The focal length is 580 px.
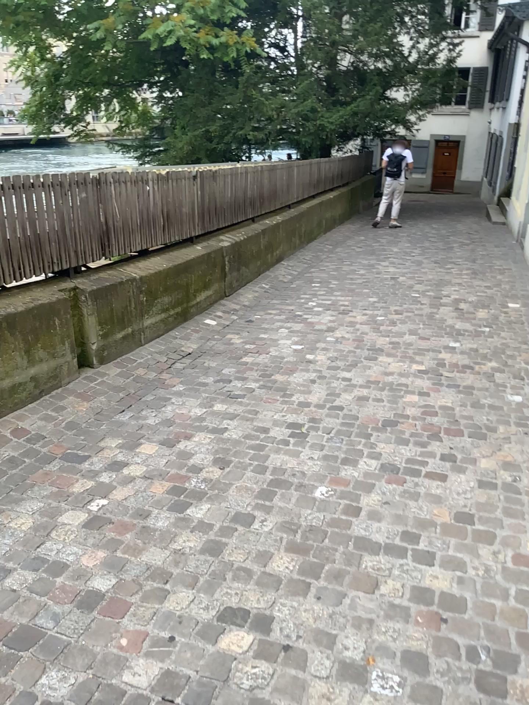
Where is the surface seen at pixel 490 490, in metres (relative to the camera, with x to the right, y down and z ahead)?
(1.01, 0.65, 2.60)

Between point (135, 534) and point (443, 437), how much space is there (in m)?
1.69

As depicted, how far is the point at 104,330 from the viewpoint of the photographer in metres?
3.92

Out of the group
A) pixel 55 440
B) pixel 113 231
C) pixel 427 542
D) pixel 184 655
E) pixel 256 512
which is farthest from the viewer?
pixel 113 231

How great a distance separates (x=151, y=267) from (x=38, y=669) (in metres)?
3.14

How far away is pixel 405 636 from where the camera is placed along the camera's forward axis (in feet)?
5.90

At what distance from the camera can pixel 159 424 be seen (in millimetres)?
3234

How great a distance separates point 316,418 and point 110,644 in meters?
1.81

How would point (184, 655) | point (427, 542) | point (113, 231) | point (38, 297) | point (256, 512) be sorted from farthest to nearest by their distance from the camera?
point (113, 231)
point (38, 297)
point (256, 512)
point (427, 542)
point (184, 655)

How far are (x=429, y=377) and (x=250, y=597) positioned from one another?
2431mm

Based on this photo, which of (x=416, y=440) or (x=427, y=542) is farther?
(x=416, y=440)

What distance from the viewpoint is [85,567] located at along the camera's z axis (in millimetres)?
2111

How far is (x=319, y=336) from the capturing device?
4898mm

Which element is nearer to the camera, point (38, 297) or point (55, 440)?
point (55, 440)

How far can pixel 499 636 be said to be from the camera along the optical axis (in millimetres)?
1796

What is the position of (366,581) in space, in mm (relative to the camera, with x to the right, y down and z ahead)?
(359, 823, 2037)

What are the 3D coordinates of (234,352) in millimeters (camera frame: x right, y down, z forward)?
(-222, 59, 4445)

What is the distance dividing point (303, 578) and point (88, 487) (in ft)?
3.58

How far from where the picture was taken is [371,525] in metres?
2.35

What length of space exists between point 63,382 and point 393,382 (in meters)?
2.11

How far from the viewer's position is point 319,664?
1706 millimetres

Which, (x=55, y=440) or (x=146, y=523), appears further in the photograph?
(x=55, y=440)

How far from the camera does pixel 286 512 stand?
8.03ft
